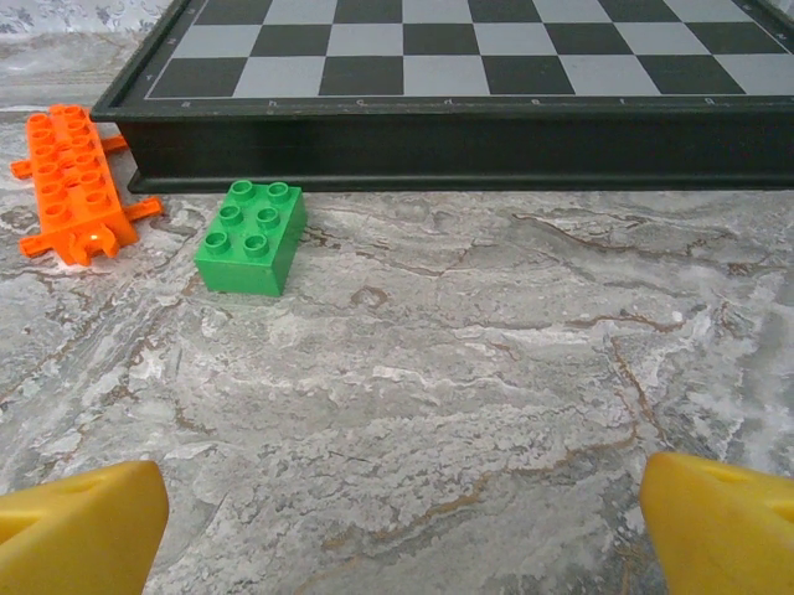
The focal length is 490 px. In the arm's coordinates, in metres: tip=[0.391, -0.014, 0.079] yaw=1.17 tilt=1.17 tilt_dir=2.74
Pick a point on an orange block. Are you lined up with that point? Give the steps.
Orange block: at (87, 223)
Going straight down, the gripper lands at: (404, 560)
Offset right in the picture ≈ -0.131 m
Offset up in the picture ≈ 0.124 m
Picture right, in the arm's axes = (cos(yaw), sin(yaw)) = (cos(1.17), sin(1.17)) = (0.390, 0.921)
Picture up, in the arm's axes = (-sin(yaw), cos(yaw)) = (-0.921, 0.390)
Move = offset right × picture right + offset up × picture up = -0.131 × (0.390, 0.921) + 0.124 × (-0.921, 0.390) = (-0.165, -0.072) m
New position = tip + move = (0.391, -0.014) + (-0.165, -0.072) = (0.226, -0.086) m
Length of the move = √((-0.165)² + (-0.072)²) = 0.180 m
Lined up (within 0.02 m)? 0.180 ≥ 0.02, so no
